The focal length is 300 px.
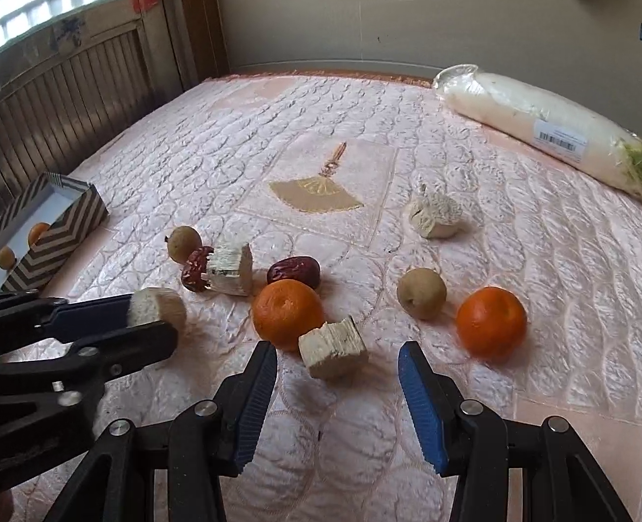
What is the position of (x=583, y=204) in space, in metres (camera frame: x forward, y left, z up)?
(0.194, -0.235, 0.054)

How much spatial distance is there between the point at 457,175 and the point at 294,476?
0.777 ft

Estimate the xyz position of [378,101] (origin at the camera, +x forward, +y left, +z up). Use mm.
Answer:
(350, -73, 207)

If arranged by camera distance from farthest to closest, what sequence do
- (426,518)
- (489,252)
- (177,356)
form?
1. (489,252)
2. (177,356)
3. (426,518)

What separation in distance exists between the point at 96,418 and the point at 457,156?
0.333 m

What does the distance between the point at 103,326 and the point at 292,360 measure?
0.101m

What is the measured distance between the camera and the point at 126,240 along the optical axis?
20.8 centimetres

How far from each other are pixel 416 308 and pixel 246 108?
0.359 m

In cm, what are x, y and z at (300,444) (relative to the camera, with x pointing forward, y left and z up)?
(10.9, 0.9, -7.5)

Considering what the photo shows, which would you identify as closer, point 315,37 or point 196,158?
point 196,158

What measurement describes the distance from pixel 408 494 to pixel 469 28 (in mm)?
718

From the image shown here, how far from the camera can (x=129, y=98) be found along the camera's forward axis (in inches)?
19.92

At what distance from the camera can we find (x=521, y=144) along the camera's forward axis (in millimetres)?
262

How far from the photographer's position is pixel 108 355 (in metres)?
0.092

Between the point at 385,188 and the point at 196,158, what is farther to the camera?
the point at 196,158

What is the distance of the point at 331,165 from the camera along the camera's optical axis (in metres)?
0.246

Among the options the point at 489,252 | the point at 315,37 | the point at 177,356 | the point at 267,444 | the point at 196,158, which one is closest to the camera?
the point at 267,444

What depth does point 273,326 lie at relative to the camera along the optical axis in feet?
0.417

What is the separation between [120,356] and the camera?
0.319 ft

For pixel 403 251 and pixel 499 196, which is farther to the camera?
pixel 499 196

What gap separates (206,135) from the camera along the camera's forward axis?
321 mm

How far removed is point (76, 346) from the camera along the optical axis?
0.085 meters

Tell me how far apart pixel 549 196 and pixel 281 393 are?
254 millimetres
